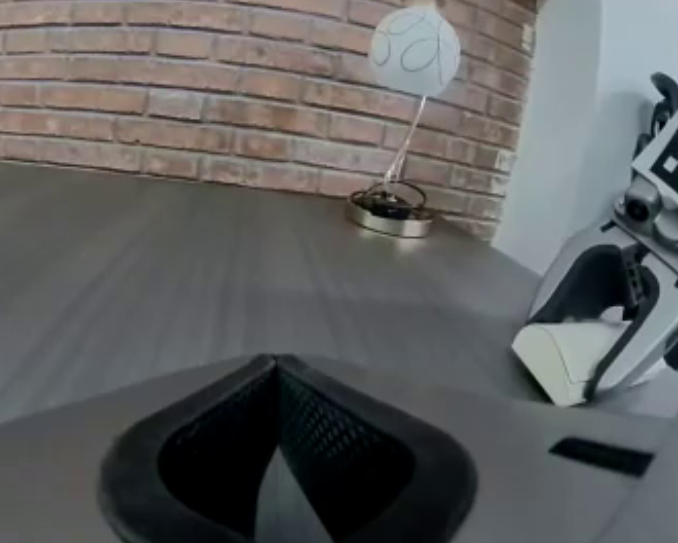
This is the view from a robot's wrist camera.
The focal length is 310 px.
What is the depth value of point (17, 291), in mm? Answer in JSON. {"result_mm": 160}
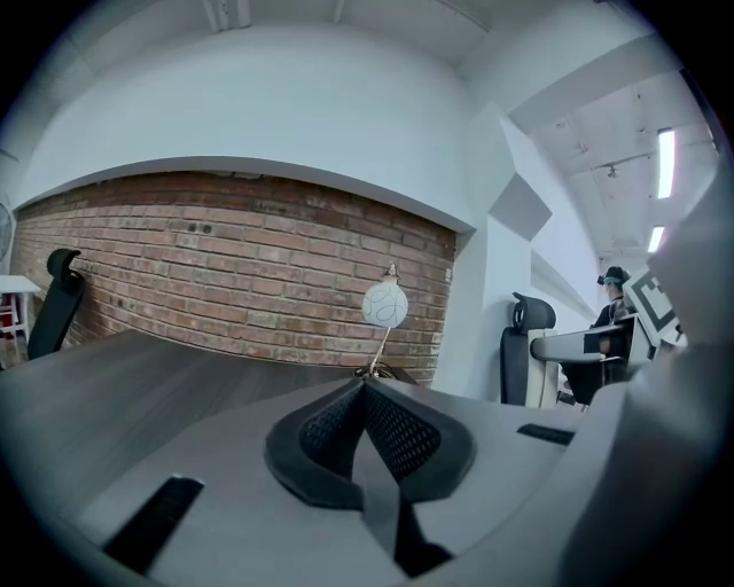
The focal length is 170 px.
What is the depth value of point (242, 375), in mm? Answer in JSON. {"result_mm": 432}
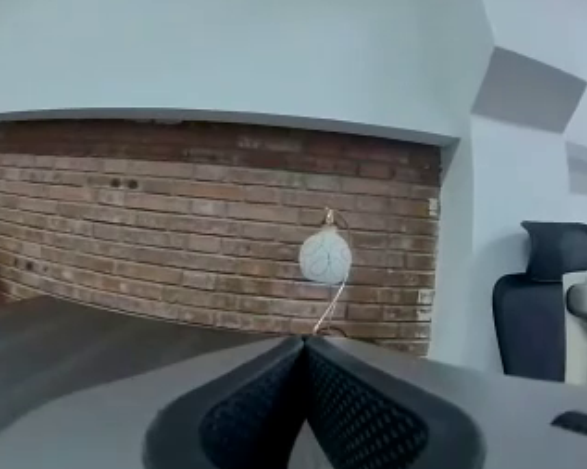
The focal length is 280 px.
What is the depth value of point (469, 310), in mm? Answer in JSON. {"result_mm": 698}
